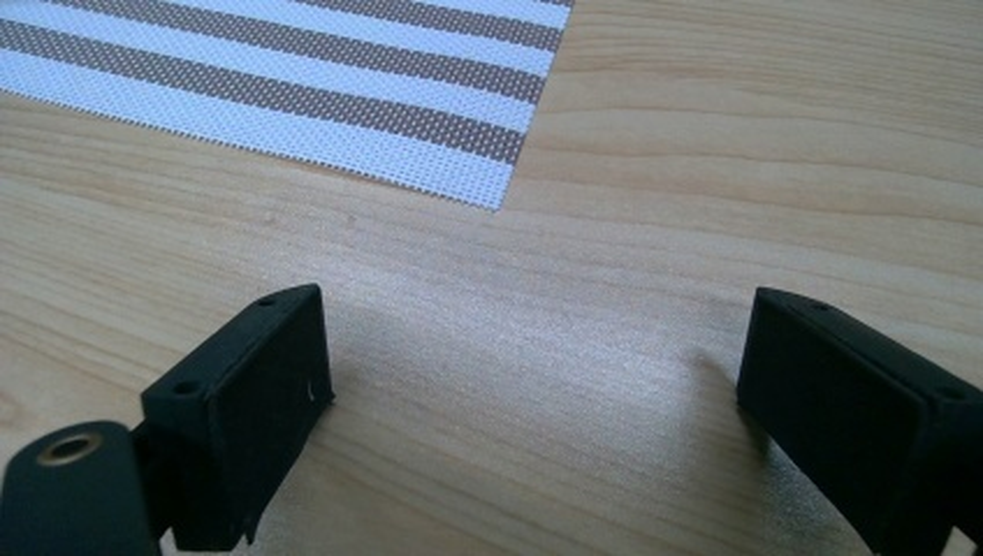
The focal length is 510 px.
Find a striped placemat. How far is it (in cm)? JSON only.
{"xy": [383, 89], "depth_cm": 14.2}
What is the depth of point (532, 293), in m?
0.112
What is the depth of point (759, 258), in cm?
11.7
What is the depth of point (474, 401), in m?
0.100
